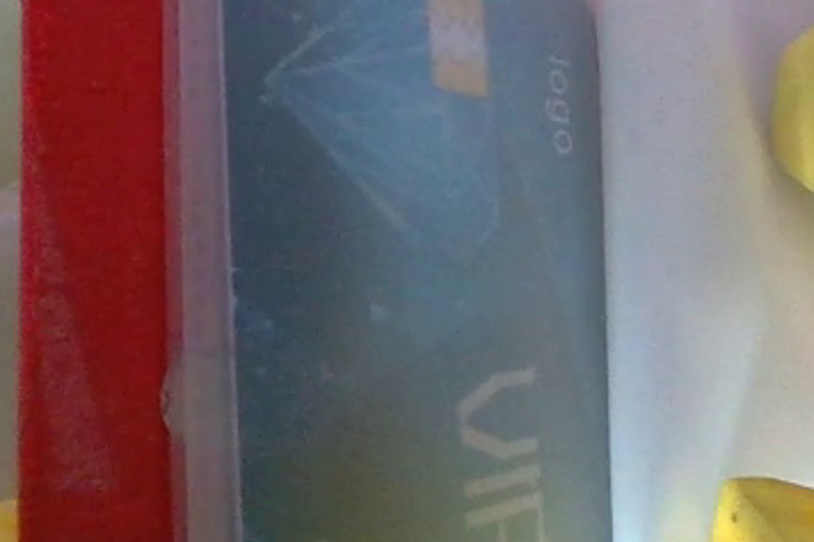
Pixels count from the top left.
From the wrist cam's viewpoint, getting the tool on the glossy blue card @ (x=405, y=328) means going up.
The glossy blue card @ (x=405, y=328) lies at roughly 82 mm from the camera.
The side-to-side move that centers the gripper on the glossy blue card @ (x=405, y=328) is 3 mm left.
Lining the jaws up with the card holder @ (x=94, y=328) requires a translation of 24 mm left and 33 mm up.
